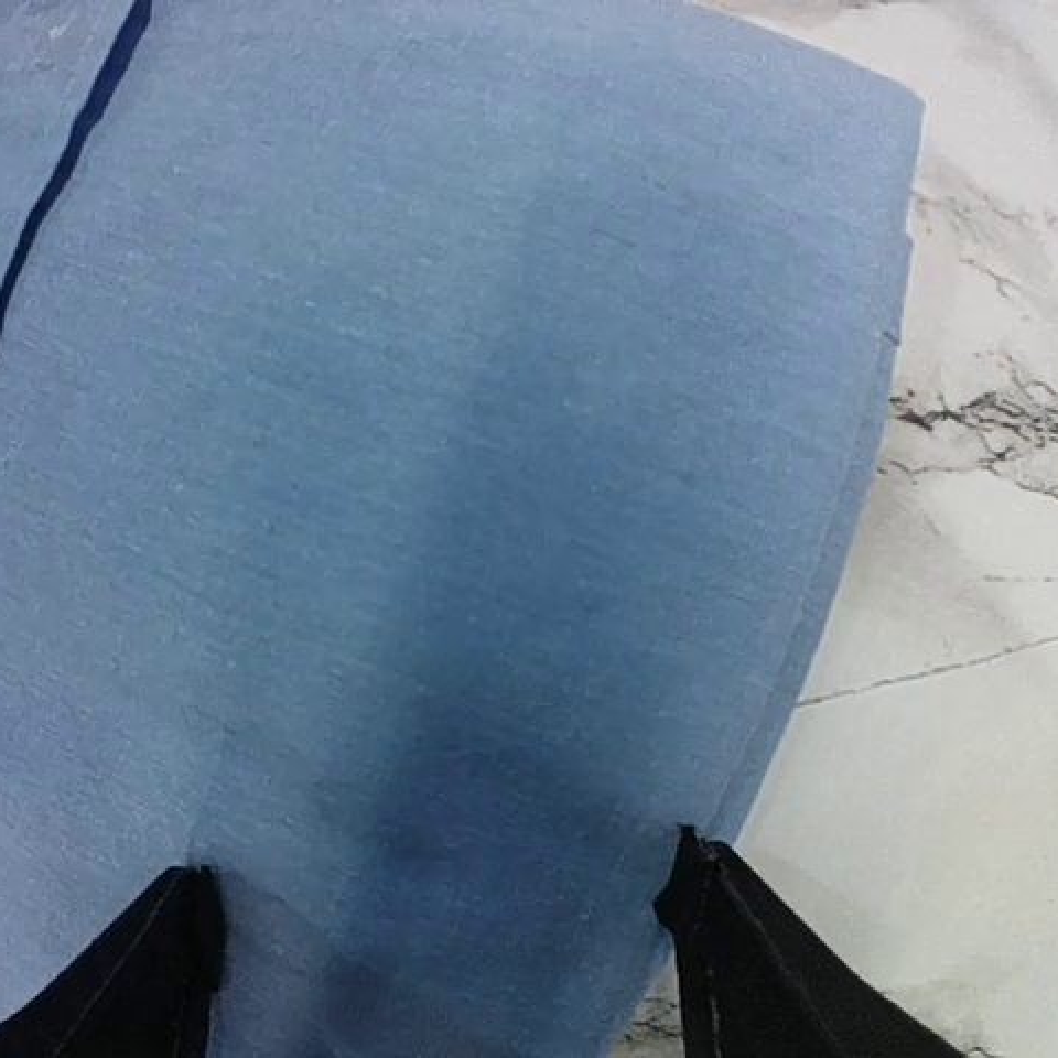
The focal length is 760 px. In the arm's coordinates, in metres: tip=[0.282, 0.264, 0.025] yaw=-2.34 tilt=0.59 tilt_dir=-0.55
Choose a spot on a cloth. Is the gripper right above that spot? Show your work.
Cloth: pixel (411, 479)
Spot straight below the gripper: (447, 882)
Gap right in the picture ≈ -0.005 m
Gap up in the picture ≈ 0.059 m
Picture right, in the arm's axes = (cos(yaw), sin(yaw)) = (cos(-2.34), sin(-2.34)) = (-0.696, -0.718)
Picture up, in the arm's axes = (-sin(yaw), cos(yaw)) = (0.718, -0.696)
Move = gap right · picture right + gap up · picture up = -0.005 · (-0.696, -0.718) + 0.059 · (0.718, -0.696) = (0.046, -0.037) m
Target = tip + move = (0.282, 0.264) + (0.046, -0.037) = (0.328, 0.227) m
Distance to move = √(0.046² + (-0.037)²) = 0.059 m
Lined up (within 0.02 m)? 0.059 ≥ 0.02, so no
